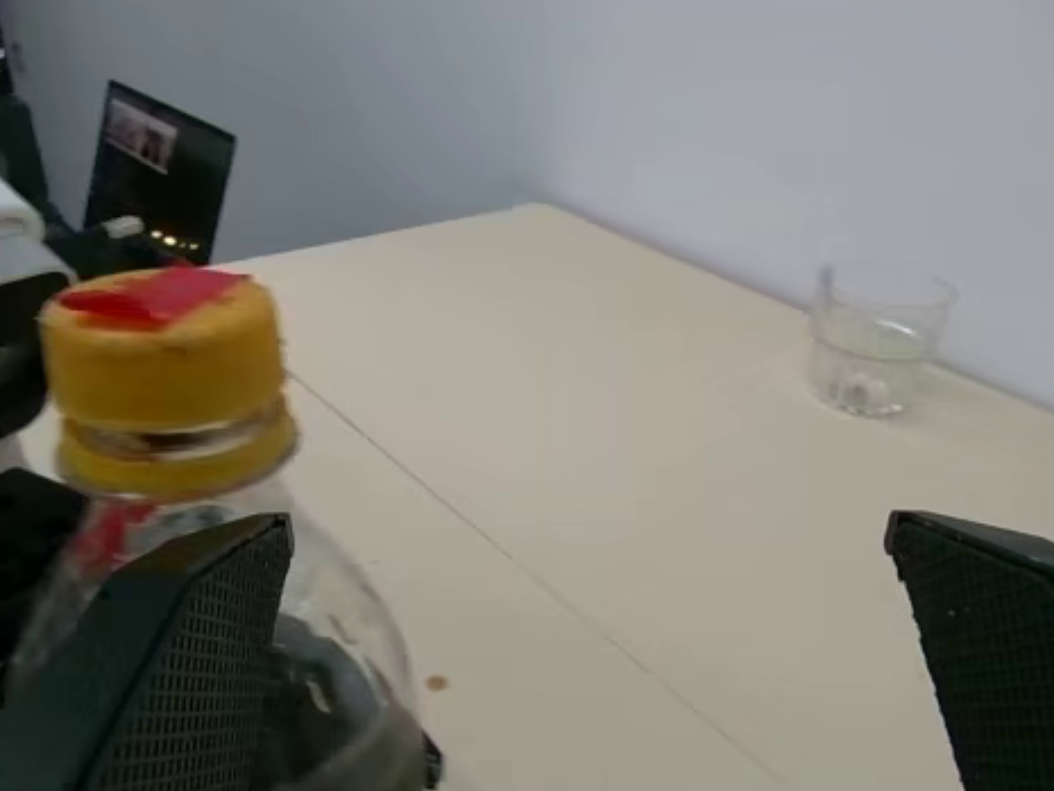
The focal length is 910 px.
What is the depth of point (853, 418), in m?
0.59
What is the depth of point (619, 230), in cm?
83.1
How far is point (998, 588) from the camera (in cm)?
8.1
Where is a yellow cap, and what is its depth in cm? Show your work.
Position in the image: (202, 370)
Opposite edges: (55, 399), (281, 366)
Apparent size = √((281 − 55)² + (399 − 366)²) = 228 px
Real size ≈ 2.7 cm
Depth = focal length × real size ÷ apparent size = 910 × 2.7 ÷ 228 = 10.8 cm
